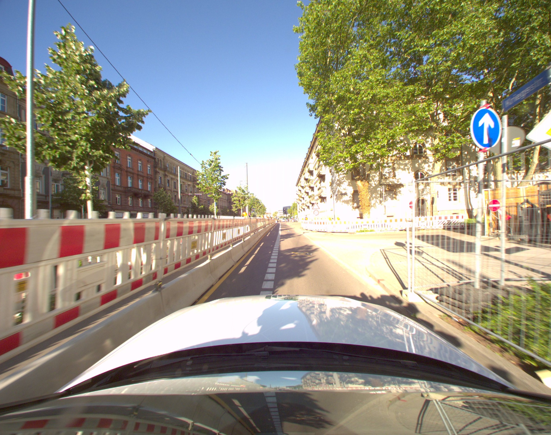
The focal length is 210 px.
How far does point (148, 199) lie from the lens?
4558 cm

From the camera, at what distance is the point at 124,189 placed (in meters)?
38.5

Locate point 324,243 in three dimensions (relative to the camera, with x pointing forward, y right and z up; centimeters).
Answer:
(1170, 259, -155)

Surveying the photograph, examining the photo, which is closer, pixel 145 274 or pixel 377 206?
pixel 145 274

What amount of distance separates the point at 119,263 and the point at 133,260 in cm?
22

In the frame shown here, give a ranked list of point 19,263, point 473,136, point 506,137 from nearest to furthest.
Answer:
point 19,263 → point 506,137 → point 473,136

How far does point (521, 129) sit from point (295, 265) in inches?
222

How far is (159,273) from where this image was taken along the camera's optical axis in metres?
3.00

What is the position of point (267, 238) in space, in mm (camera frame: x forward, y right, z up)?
(15752, -867, -1690)

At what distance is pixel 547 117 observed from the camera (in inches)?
81.9

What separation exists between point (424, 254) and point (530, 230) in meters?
5.68

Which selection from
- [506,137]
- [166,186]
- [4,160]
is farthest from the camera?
[166,186]

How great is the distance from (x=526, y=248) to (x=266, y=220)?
2122cm

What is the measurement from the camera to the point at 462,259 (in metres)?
6.38

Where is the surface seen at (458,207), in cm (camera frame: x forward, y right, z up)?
(2312, 2011, 97)

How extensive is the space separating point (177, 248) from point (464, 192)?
1182 inches

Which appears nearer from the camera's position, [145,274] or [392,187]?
[145,274]

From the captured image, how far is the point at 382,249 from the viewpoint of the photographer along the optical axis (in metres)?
8.75

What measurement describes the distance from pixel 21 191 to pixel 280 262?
33148 millimetres

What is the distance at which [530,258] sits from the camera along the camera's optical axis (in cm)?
603

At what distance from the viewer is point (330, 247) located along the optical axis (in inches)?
413

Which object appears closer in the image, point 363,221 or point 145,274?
point 145,274

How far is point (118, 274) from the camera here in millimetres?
2258
